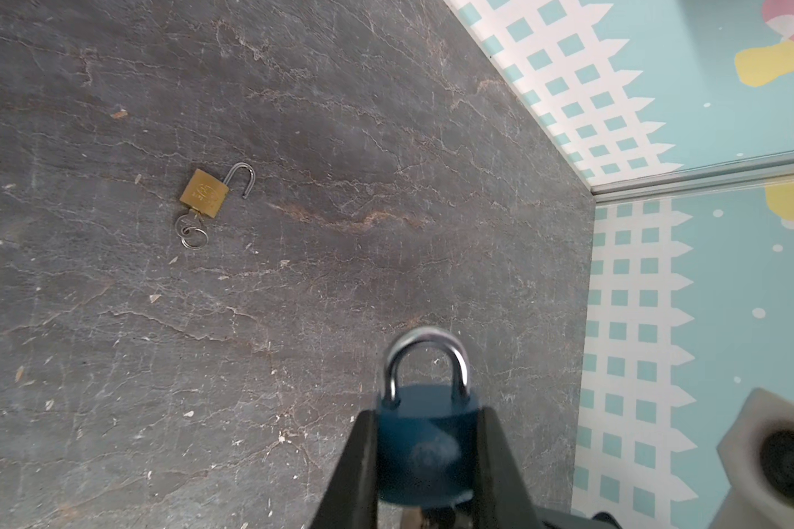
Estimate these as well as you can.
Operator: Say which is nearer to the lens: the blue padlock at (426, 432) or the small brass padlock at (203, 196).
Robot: The blue padlock
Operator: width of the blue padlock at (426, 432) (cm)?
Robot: 2.3 centimetres
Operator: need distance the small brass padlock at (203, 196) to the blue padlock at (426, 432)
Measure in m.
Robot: 0.239 metres
